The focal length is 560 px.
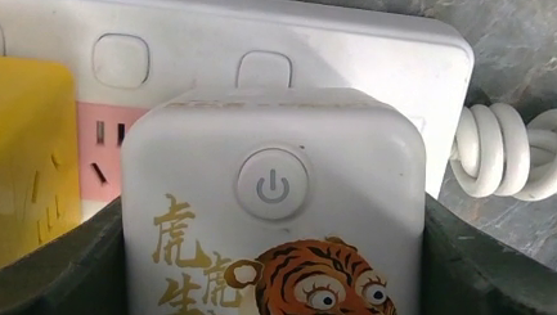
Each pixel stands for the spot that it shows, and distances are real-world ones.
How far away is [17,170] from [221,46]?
0.063 metres

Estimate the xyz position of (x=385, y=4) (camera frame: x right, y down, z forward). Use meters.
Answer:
(0.036, -0.051, 0.182)

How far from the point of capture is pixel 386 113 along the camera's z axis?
0.339 ft

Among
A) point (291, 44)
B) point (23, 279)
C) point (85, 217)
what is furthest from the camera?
point (85, 217)

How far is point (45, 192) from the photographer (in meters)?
0.149

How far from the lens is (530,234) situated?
0.730 ft

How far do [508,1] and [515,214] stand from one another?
0.084m

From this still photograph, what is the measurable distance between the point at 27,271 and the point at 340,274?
0.053 meters

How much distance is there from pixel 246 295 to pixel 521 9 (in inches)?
5.49

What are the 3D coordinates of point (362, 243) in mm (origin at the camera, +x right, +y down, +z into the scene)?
(15, 16, 103)

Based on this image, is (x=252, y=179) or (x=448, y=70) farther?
(x=448, y=70)

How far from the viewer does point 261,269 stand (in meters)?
0.103

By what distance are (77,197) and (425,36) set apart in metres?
0.116

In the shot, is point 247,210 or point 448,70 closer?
point 247,210

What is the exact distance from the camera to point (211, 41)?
0.157 m

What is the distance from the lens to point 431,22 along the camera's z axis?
0.169m

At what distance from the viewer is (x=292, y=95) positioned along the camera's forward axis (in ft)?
0.387

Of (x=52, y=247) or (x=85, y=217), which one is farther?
(x=85, y=217)

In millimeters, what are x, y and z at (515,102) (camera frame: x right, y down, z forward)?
(85, -20, 197)

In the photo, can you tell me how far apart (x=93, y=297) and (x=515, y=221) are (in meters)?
0.178

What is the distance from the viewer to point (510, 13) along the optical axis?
0.183 meters

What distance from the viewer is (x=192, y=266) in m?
0.103

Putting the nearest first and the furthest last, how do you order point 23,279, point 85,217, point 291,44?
point 23,279, point 291,44, point 85,217
